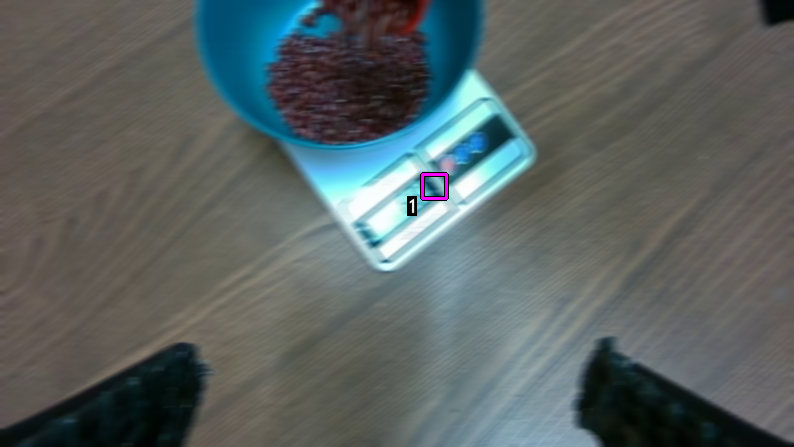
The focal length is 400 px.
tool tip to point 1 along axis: 21.5 centimetres
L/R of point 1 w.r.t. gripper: right
